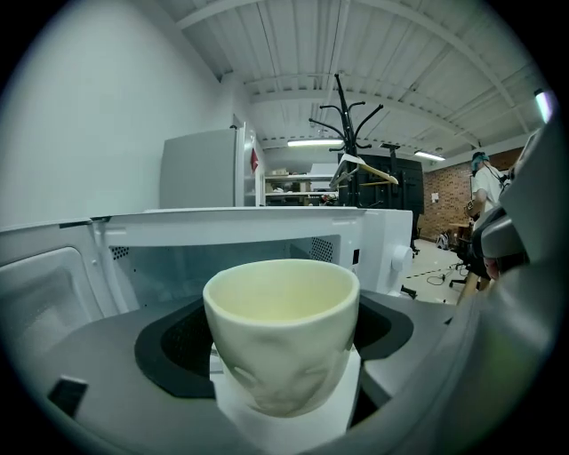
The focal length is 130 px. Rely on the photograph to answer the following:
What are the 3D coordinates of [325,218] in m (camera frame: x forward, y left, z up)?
(0.155, -0.052, 0.008)

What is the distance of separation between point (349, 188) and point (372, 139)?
373.2 centimetres

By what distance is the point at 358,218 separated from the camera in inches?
6.70

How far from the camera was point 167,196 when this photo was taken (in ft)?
2.13

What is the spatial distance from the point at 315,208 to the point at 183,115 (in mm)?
1381

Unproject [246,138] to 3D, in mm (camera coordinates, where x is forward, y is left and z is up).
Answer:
(689, 204, 505)

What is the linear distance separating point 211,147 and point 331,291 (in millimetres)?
843

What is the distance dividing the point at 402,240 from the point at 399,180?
1.70 m

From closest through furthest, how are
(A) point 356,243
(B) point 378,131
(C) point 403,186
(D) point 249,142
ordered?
(A) point 356,243 → (D) point 249,142 → (C) point 403,186 → (B) point 378,131

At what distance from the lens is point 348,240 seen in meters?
0.17

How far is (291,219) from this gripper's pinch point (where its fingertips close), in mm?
67

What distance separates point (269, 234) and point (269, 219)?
1.5cm

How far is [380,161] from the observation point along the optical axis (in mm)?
1297

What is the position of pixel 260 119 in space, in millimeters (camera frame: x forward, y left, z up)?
(2346, 449, 2187)

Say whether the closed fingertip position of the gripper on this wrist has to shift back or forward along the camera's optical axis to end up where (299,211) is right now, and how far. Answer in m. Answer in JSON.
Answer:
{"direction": "forward", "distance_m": 0.033}

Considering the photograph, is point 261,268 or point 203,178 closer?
point 261,268

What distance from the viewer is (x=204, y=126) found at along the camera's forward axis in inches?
42.01

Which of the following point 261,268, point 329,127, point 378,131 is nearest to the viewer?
point 261,268

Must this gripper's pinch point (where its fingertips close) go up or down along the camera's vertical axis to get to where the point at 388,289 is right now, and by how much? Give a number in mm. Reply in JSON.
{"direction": "down", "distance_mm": 47}

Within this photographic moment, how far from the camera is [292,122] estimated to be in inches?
98.02

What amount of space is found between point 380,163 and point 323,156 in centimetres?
243.4

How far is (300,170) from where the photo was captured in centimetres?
356.2

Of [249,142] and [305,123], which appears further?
[305,123]

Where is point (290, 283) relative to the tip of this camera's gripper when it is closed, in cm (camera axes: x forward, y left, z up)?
(0.4, 0.0, 0.0)

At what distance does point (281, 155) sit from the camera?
139.26 inches

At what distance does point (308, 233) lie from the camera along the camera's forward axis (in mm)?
150

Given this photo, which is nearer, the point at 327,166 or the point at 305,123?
the point at 305,123
